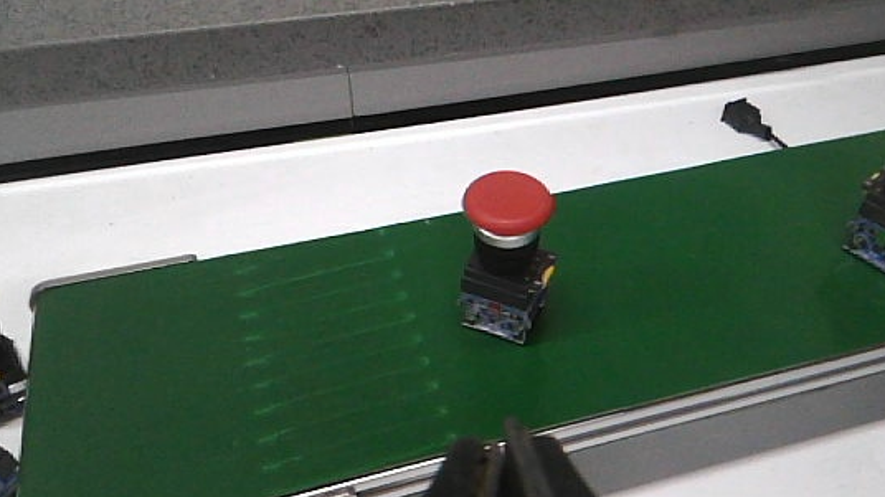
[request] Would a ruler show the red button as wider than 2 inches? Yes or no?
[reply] No.
